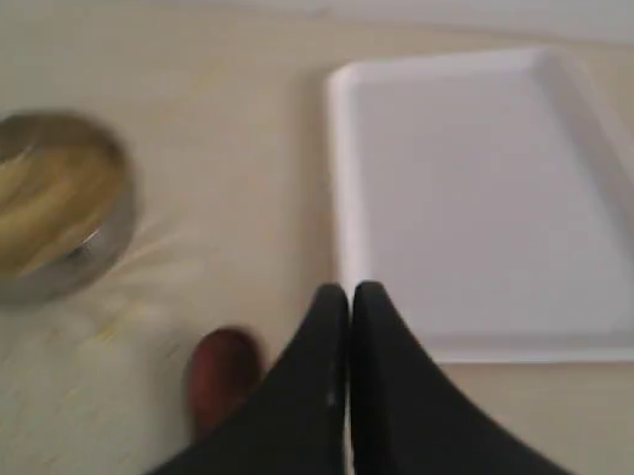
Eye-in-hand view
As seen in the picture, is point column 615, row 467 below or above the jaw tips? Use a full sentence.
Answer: In the picture, point column 615, row 467 is below the jaw tips.
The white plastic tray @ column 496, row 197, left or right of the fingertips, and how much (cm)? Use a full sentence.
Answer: The lateral move that lines the hand up with the white plastic tray @ column 496, row 197 is 10.0 centimetres right.
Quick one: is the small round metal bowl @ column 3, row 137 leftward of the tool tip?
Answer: Yes.
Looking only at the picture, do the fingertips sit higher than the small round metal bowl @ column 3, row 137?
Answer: No.
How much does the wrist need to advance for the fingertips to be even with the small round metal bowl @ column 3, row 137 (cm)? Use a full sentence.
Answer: Projected onto the approach axis, the distance from the fingertips to the small round metal bowl @ column 3, row 137 comes to 26.7 centimetres.
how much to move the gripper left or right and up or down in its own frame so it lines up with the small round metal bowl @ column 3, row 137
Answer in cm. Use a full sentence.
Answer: To line the gripper up with the small round metal bowl @ column 3, row 137 in its own frame, it should move 21.8 centimetres left and 4.5 centimetres down.
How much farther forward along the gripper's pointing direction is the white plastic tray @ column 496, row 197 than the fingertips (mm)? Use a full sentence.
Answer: The forward distance from the fingertips along the tool axis to the white plastic tray @ column 496, row 197 is 265 millimetres.
